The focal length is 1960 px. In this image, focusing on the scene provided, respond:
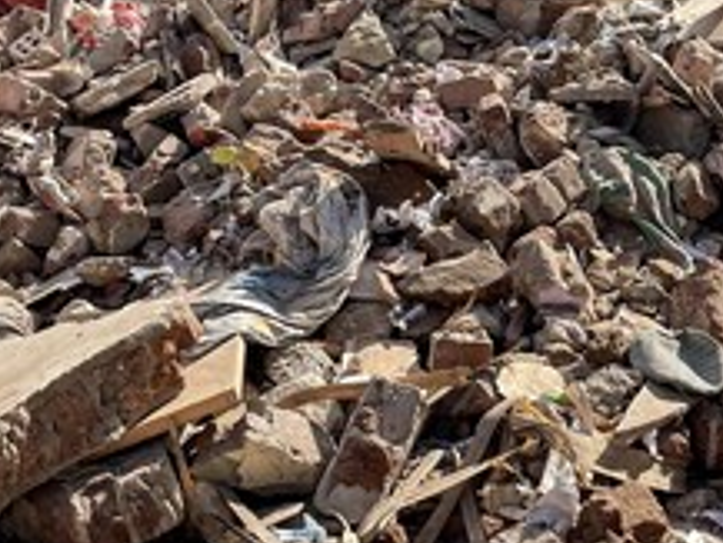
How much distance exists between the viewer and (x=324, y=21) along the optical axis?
771cm

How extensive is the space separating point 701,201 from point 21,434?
8.16 ft

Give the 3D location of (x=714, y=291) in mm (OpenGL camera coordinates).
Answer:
(1008, -56, -5678)

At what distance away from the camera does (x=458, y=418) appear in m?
5.31

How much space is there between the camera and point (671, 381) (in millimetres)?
5327

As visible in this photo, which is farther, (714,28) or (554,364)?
(714,28)

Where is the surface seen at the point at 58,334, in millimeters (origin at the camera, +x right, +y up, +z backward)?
(-823, -172, -5280)

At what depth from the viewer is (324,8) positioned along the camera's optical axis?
7786 mm

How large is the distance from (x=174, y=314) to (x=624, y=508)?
1197 millimetres

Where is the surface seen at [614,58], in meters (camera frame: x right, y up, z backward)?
(0.86, 0.73, -6.73)

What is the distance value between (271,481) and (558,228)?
141cm

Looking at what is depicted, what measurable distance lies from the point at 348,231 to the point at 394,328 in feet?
1.18

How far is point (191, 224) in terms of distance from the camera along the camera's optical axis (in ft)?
20.6

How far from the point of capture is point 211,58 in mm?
7370

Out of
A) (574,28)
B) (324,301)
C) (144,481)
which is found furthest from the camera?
(574,28)

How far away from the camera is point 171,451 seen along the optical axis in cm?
495

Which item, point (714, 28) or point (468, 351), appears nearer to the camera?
point (468, 351)

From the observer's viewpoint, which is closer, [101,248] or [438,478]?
[438,478]

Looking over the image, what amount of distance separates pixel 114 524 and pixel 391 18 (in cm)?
348

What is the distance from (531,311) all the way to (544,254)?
0.18 metres

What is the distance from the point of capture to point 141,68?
7214mm

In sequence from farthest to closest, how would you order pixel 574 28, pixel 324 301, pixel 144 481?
pixel 574 28, pixel 324 301, pixel 144 481

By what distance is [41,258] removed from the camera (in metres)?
6.50
